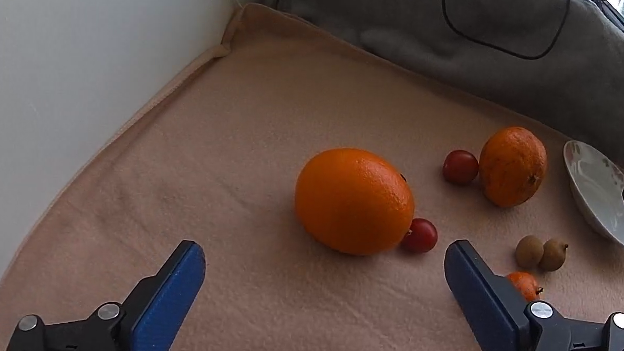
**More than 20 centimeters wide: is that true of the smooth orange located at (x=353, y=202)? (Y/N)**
N

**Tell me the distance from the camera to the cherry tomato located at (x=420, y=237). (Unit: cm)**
20.6 centimeters

